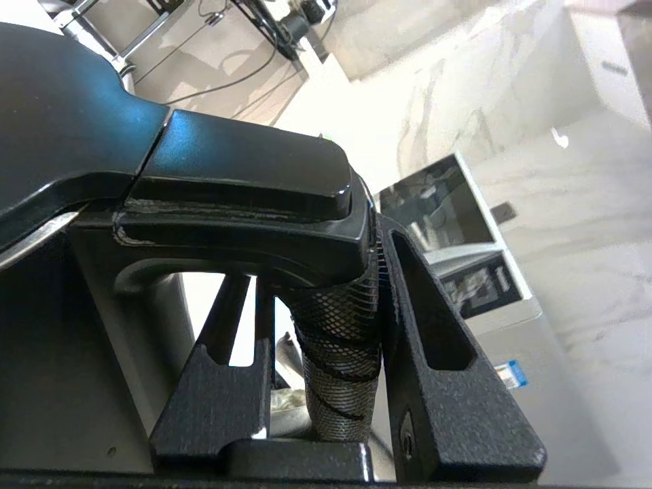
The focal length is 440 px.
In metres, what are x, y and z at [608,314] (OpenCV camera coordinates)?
(0.547, 0.137, 0.885)

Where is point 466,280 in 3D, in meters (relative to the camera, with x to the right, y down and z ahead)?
(0.179, 0.048, 0.577)

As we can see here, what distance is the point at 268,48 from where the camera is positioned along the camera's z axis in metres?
1.455

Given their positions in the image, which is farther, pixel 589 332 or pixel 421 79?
pixel 421 79

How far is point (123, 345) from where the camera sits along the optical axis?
0.099 meters

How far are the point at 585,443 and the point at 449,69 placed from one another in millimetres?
1281

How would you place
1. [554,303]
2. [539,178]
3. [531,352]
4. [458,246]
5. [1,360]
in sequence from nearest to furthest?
[1,360] < [531,352] < [458,246] < [554,303] < [539,178]

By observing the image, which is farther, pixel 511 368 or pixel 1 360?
pixel 511 368

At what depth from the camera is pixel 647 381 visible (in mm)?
748

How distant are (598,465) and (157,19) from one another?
1.413 metres

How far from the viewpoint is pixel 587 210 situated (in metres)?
1.155

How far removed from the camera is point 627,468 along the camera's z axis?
0.665m

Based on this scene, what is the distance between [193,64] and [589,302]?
1.404m

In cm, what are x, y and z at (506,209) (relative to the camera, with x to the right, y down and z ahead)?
(53.7, -10.3, 134.6)

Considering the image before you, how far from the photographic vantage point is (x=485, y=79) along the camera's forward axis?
1.543 m

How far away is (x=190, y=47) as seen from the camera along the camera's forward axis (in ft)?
4.885

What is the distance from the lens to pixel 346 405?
0.378 feet

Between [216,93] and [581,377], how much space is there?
1386 mm

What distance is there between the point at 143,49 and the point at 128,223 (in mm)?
1435

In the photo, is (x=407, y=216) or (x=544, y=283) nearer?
(x=407, y=216)

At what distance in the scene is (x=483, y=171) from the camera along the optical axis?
1598 mm

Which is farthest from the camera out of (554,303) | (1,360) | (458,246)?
(554,303)

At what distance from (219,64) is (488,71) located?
0.930 m
